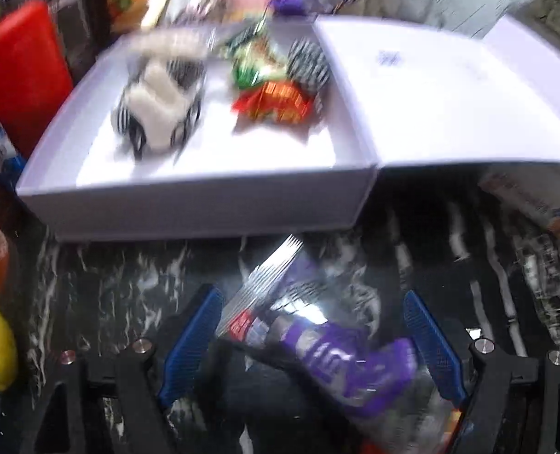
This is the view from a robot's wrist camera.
| point x=118, y=183 distance from the purple packet seen at x=339, y=361 | 12.7 centimetres |
| d(point x=528, y=198, point x=441, y=185) | 8.6 centimetres |
| the purple packet seen at x=339, y=361 distance to camera | 9.3 centimetres |
| nearest pick (point x=323, y=123, point x=118, y=183) | Point x=118, y=183 |
